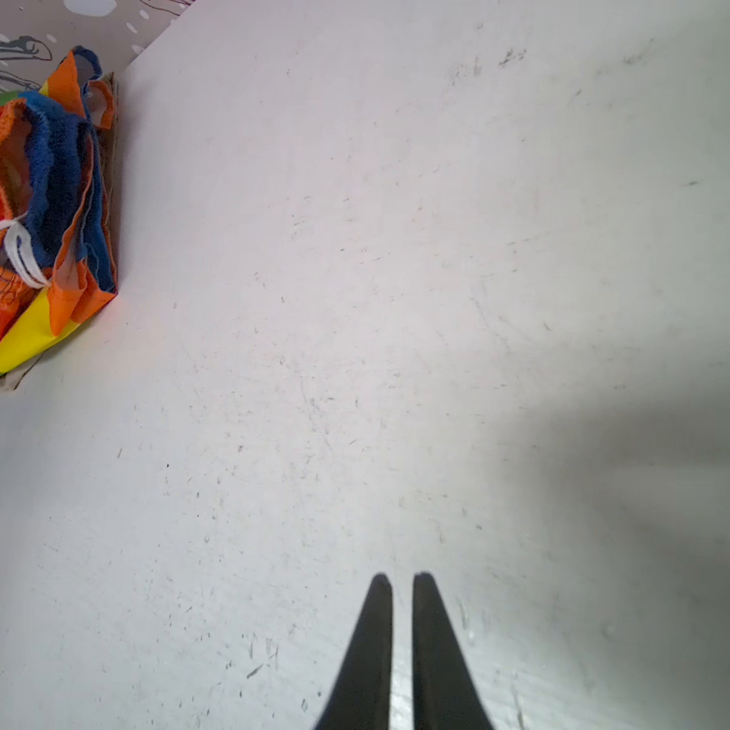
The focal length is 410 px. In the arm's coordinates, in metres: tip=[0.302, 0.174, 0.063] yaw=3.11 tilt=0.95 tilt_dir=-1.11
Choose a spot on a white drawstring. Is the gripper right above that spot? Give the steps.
White drawstring: at (16, 244)
Where the gripper would land: (484, 566)
Offset right in the image: about -0.370 m
Offset up in the image: about 0.213 m
Image right, in the arm's axes = (cos(yaw), sin(yaw)) = (cos(3.11), sin(3.11)) = (-1.000, 0.032)
Image up, in the arm's axes = (-sin(yaw), cos(yaw)) = (-0.032, -1.000)
Move = offset right * image right + offset up * image up = -0.370 * (-1.000, 0.032) + 0.213 * (-0.032, -1.000) = (0.363, -0.225) m
New position = tip + move = (0.302, 0.174) + (0.363, -0.225) = (0.665, -0.051) m
Length of the move = sqrt(0.363^2 + (-0.225)^2) = 0.427 m
Lined up (within 0.02 m)? 0.427 >= 0.02, so no
